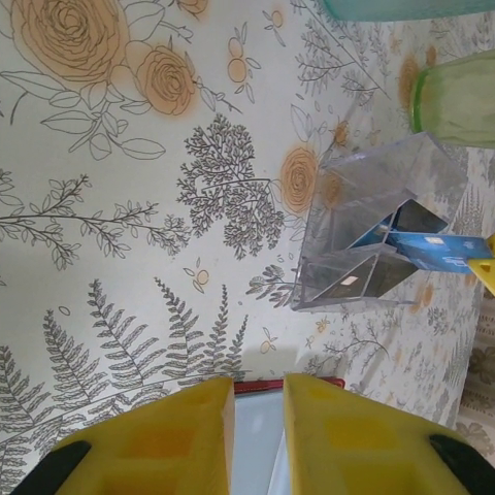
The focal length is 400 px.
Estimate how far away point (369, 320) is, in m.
0.354
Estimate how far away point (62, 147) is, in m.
0.140
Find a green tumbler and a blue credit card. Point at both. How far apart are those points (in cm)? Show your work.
Green tumbler: pixel (483, 100), depth ≈ 30.6 cm
Blue credit card: pixel (430, 252), depth ≈ 25.0 cm
Gap in the image plane ≈ 13.4 cm
Depth gap = 30.6 − 25.0 = 5.6 cm
Distance = √(gap in the image plane² + depth gap²) = √(13.4² + 5.6²) = 14.5 cm
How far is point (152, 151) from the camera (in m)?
0.167
